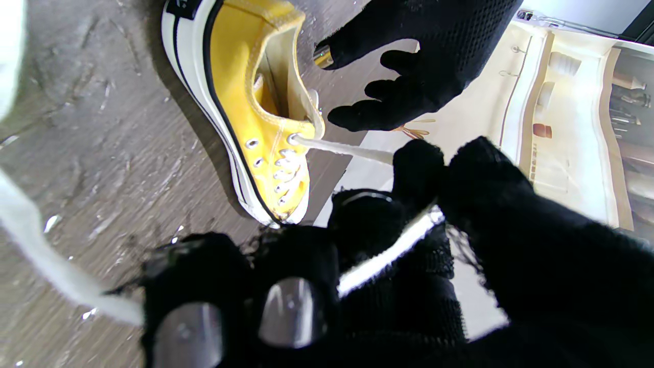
Query: Give me the range from the camera to the surface at (57, 143).
Result: 4.6 in
Query: Give me the depth of the surface at (47, 28).
Result: 3.9 in
Query: Please report the distance between the lens and the surface at (525, 187).
Result: 2.7 in
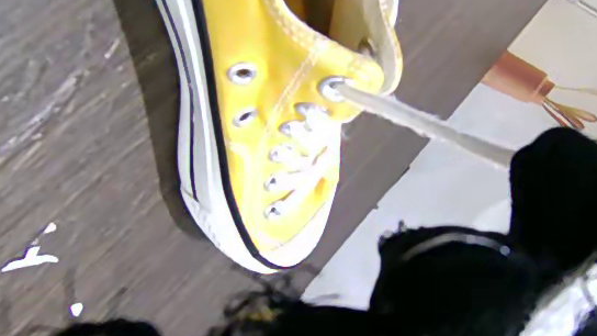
Query: Give me the range from the camera to the surface at (156, 169).
Result: 10.0 in
Query: Give me the depth of the surface at (65, 138).
Result: 7.9 in
Query: Please report the distance between the lens and the surface at (18, 299).
Result: 8.7 in
